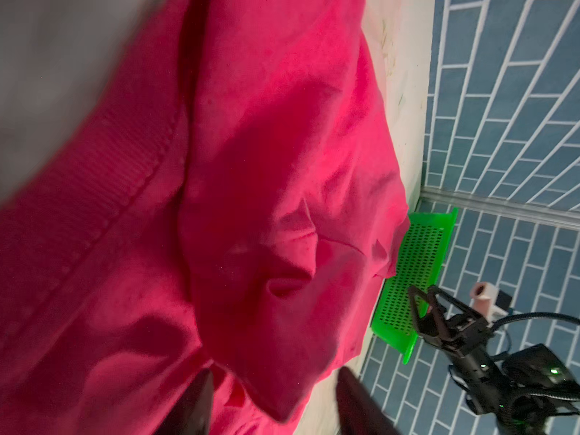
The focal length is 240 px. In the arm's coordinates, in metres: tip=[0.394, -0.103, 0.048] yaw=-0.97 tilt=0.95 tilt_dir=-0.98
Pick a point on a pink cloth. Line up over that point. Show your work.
Pink cloth: at (106, 275)
Where the gripper would land: (270, 378)
Offset right in the picture ≈ -0.032 m
Offset up in the picture ≈ 0.049 m
Picture right, in the arm's axes = (cos(yaw), sin(yaw)) = (cos(-0.97), sin(-0.97)) = (0.565, -0.825)
Picture up, in the arm's axes = (-sin(yaw), cos(yaw)) = (0.825, 0.565)
Move = offset right * picture right + offset up * picture up = -0.032 * (0.565, -0.825) + 0.049 * (0.825, 0.565) = (0.022, 0.054) m
Goal = tip + move = (0.394, -0.103) + (0.022, 0.054) = (0.416, -0.049) m
Distance to move = sqrt(0.022^2 + 0.054^2) = 0.058 m
Lined up before the move (within 0.02 m)? 0.058 >= 0.02, so no
